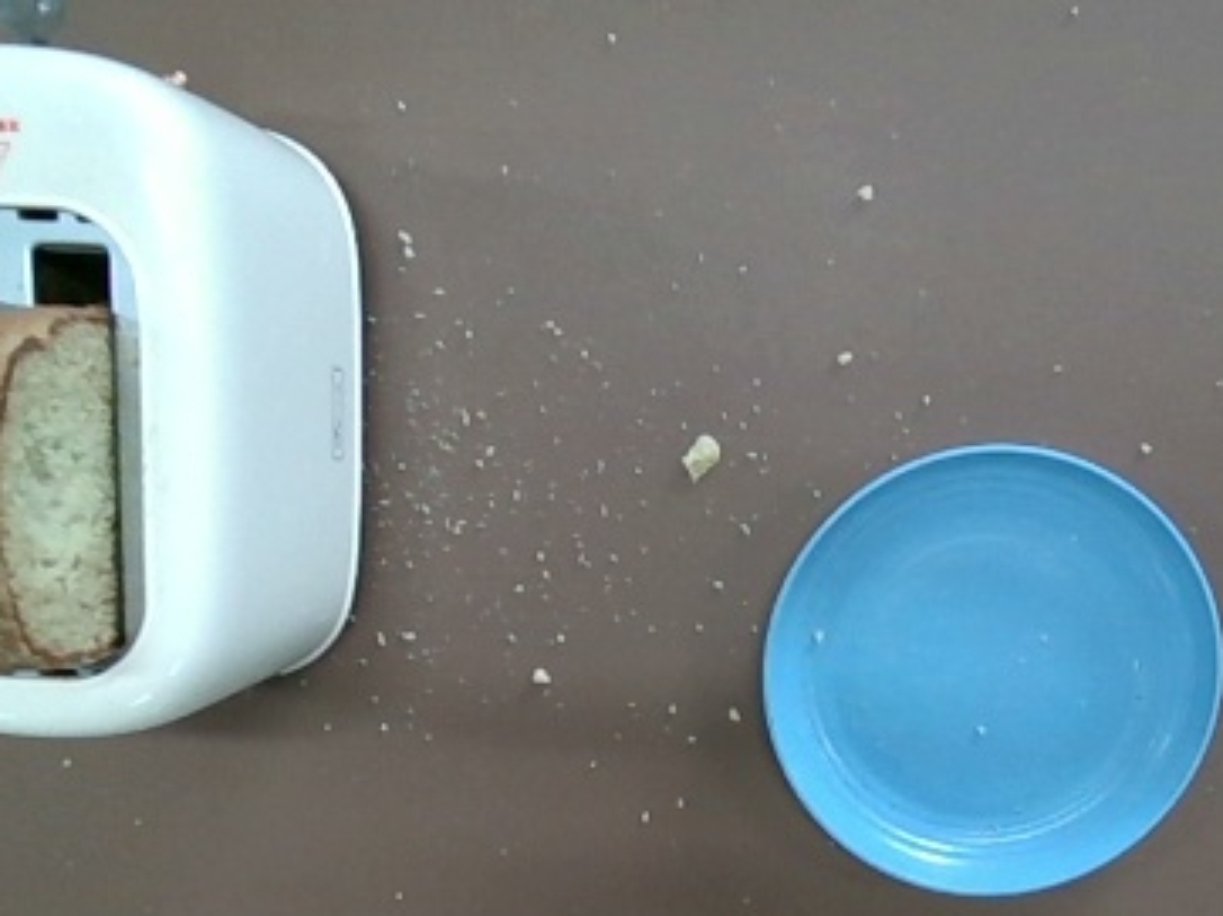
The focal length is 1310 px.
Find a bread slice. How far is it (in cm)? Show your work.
Position in the image: (28, 488)
Edges: (18, 312), (30, 667)
Span in pixels = sqrt((30 - 18)**2 + (667 - 312)**2) = 355 px
Actual span ~ 10.4 cm
Depth = focal length * actual span / span in pixels = 1310 * 10.4 / 355 = 38.4 cm
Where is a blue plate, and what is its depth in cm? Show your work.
Position in the image: (994, 647)
Edges: (765, 670), (1221, 670)
Span in pixels = 1221 - 765 = 456 px
Actual span ~ 19.6 cm
Depth = focal length * actual span / span in pixels = 1310 * 19.6 / 456 = 56.3 cm
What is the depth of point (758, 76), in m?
0.549
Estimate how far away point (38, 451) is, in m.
0.377
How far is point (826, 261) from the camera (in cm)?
56.1
